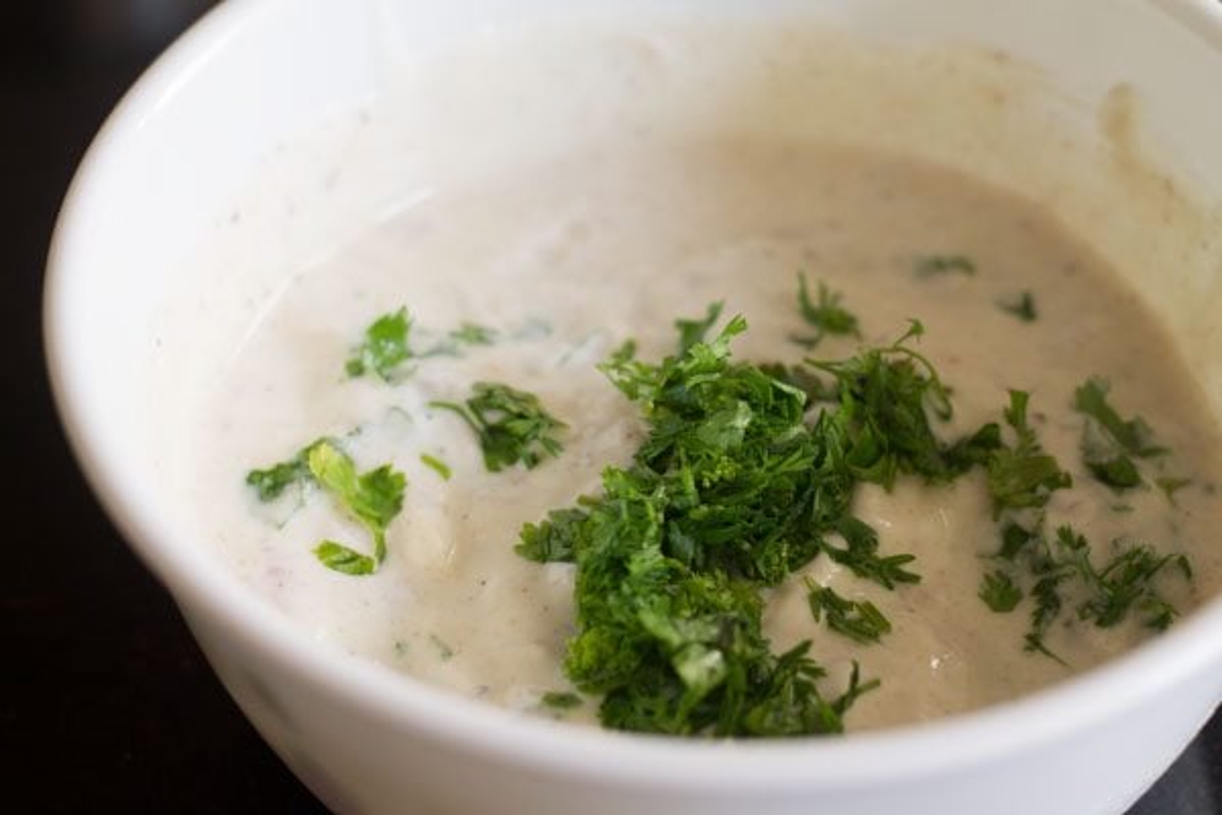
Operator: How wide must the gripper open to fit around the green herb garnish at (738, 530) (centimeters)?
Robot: 4.8
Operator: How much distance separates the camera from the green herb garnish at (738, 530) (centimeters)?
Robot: 31.8
